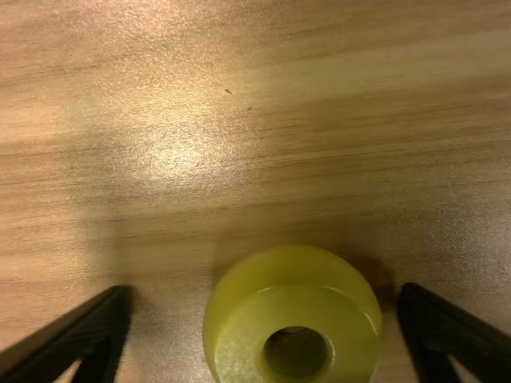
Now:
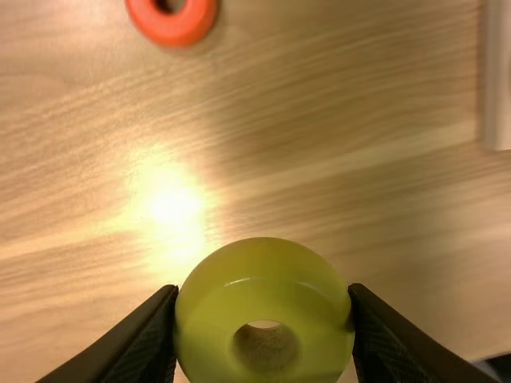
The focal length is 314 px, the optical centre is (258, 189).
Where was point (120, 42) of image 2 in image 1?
out of view
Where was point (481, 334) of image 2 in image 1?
out of view
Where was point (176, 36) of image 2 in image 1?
out of view
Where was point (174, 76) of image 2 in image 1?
out of view
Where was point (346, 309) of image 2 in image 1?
on the gripper
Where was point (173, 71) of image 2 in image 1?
out of view
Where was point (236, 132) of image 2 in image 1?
out of view
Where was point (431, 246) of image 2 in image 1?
out of view
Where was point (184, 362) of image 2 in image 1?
on the gripper
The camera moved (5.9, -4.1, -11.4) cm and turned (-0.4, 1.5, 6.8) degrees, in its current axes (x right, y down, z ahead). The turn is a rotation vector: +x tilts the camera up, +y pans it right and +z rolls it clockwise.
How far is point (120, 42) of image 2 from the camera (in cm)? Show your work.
Same point in image 1: out of view, so can't triangulate
Depth ≈ 16.7 cm
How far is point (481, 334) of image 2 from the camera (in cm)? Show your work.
Same point in image 1: out of view, so can't triangulate
Depth ≈ 23.5 cm
